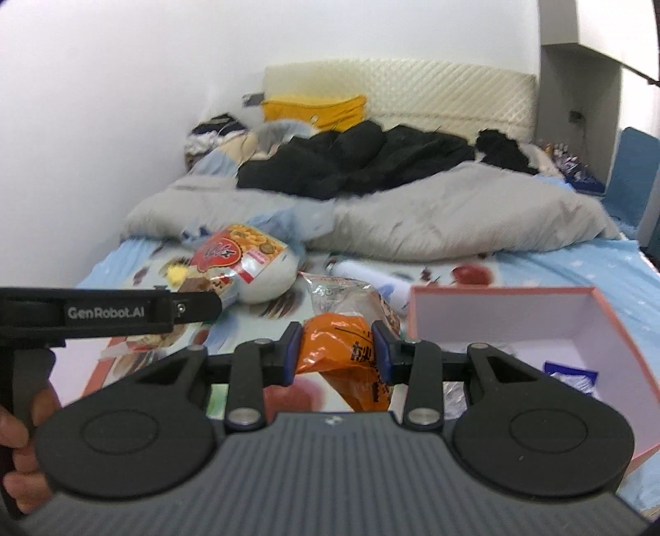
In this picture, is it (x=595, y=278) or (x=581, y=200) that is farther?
(x=581, y=200)

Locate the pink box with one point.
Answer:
(610,330)

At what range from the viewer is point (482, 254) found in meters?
0.67

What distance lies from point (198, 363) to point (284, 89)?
6.897 ft

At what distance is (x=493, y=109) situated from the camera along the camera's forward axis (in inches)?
63.88

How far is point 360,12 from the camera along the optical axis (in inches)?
60.09

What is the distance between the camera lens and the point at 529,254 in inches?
25.93

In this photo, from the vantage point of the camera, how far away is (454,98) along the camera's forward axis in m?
1.65

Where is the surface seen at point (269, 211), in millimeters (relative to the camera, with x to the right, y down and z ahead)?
(-161, -109, 738)

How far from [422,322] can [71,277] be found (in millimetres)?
1402

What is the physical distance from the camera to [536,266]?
0.62 m

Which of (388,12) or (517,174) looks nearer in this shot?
(517,174)

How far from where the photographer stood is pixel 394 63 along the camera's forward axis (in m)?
1.63

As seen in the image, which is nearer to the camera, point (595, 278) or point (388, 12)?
point (595, 278)

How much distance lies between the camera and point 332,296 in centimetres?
15.2

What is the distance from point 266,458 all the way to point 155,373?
0.05m

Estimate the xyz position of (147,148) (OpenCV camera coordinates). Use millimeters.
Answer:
(-1056, -606, 1424)

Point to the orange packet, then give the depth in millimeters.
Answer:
(342, 351), 125 millimeters

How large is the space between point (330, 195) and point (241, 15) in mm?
1904
